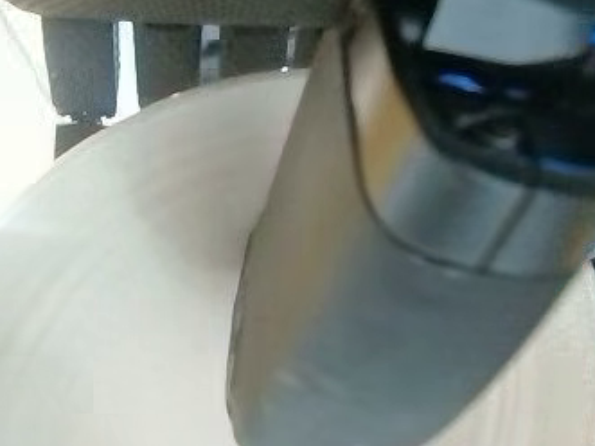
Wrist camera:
(1) how much farther is pixel 36,346 compared to pixel 144,13
Answer in inches.
Solution: 1.0 inches
(2) closer one? pixel 405,53 / pixel 33,211
Solution: pixel 405,53
(3) I'd like the distance from the camera to pixel 36,216. Answer in inches.
Solution: 3.6 inches
(4) Depth to pixel 155,200, please. Answer in inches.
Solution: 3.7 inches
(5) Estimate the distance from the camera to pixel 36,281. Answer in inches.
Solution: 3.7 inches
(6) Pixel 33,211 and pixel 405,53: distance (inches)?
Solution: 2.8 inches
(7) I'd like to know the distance between pixel 36,346 and pixel 155,200. Answer in inches.
Solution: 1.4 inches
